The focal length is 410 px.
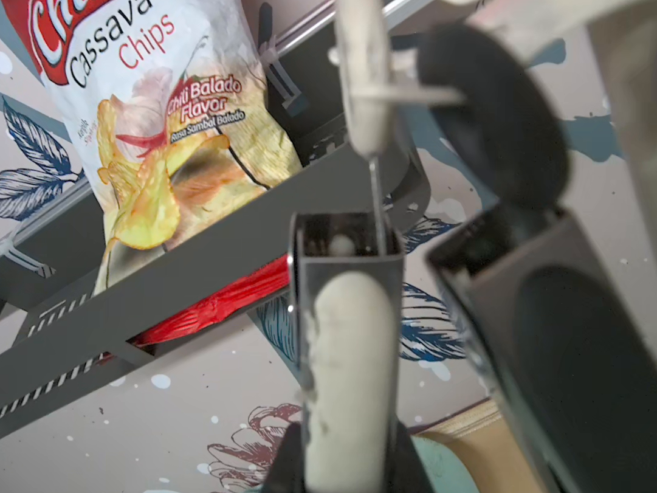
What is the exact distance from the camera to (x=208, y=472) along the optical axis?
591 mm

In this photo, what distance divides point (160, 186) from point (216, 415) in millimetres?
402

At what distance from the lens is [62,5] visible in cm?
24.8

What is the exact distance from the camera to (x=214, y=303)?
24.0 cm

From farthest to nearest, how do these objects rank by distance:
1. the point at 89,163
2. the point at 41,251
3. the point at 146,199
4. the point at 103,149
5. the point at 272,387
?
the point at 272,387 > the point at 41,251 > the point at 89,163 > the point at 103,149 > the point at 146,199

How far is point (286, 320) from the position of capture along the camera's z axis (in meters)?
0.48

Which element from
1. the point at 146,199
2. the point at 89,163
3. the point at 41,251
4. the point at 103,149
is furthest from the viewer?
the point at 41,251

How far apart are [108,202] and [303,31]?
0.18 m

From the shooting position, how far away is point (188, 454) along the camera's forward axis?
0.58 metres

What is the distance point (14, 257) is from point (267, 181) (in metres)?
0.28

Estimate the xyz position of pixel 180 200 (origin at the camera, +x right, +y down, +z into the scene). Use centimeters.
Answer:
(-7.6, -2.3, 21.2)

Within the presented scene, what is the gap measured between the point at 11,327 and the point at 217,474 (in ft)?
1.03

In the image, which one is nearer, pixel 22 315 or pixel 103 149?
pixel 103 149

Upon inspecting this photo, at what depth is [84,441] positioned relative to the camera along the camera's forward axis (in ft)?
1.94

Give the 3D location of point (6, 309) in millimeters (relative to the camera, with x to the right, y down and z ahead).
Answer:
(-310, 55, 411)

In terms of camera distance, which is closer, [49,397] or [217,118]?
[217,118]

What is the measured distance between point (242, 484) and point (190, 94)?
536mm

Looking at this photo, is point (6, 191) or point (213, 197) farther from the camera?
point (6, 191)

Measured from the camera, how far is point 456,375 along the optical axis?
47.7 cm

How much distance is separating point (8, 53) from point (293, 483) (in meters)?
0.43

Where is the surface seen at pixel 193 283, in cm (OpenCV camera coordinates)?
(-7.0, 1.7, 21.8)

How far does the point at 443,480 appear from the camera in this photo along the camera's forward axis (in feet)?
1.39

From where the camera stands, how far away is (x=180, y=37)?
222 mm
